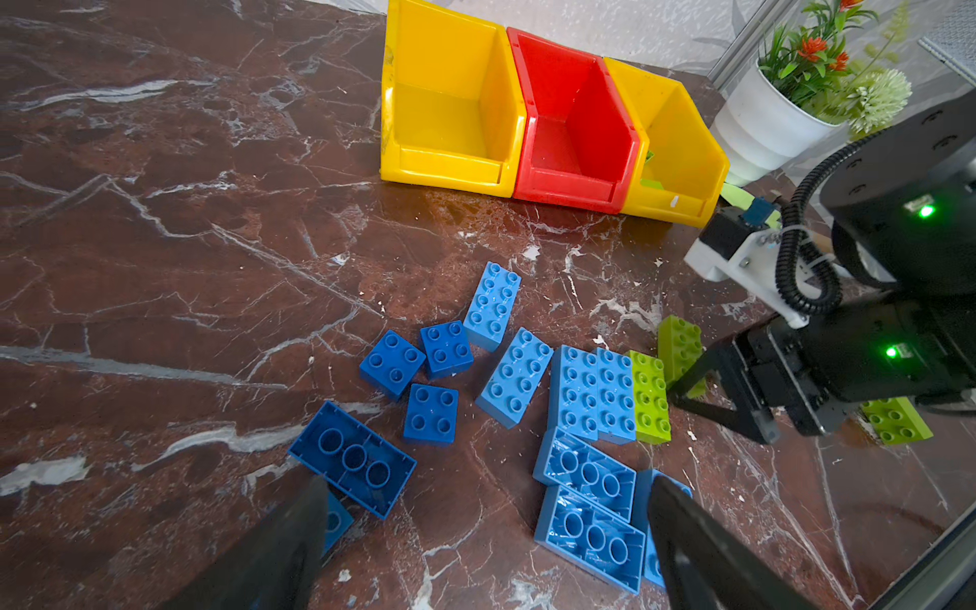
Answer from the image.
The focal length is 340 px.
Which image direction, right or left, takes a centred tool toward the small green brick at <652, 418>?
right
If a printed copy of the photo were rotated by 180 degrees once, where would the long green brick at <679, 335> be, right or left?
left
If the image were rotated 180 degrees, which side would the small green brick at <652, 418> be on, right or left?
left
